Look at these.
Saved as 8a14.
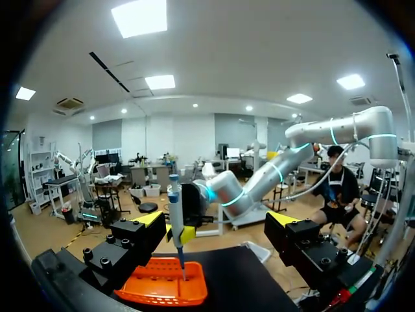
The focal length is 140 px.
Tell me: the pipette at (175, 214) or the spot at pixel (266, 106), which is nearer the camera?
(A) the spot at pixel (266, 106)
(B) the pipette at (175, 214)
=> (B)
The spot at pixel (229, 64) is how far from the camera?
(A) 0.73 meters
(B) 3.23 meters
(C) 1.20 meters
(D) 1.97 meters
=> (D)
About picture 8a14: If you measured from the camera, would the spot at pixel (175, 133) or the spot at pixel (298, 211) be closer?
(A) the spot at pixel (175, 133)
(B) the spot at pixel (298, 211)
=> (B)
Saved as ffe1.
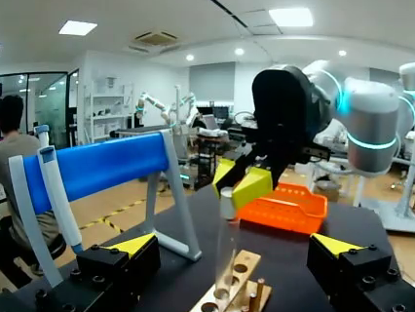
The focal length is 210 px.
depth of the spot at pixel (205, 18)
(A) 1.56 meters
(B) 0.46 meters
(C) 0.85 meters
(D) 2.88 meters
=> (D)
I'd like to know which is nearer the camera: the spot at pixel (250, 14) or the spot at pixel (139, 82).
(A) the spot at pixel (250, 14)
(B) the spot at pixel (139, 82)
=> (A)
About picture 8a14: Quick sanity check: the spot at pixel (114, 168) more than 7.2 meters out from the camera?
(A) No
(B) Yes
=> (A)
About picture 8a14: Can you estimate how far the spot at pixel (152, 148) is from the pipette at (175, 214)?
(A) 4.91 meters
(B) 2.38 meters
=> (A)
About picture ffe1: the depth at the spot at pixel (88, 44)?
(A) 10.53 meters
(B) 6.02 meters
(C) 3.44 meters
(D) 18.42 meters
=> (C)
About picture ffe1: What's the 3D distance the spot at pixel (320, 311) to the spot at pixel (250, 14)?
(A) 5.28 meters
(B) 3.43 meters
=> (B)
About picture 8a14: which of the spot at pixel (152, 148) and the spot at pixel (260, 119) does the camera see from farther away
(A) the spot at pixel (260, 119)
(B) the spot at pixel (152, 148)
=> (A)
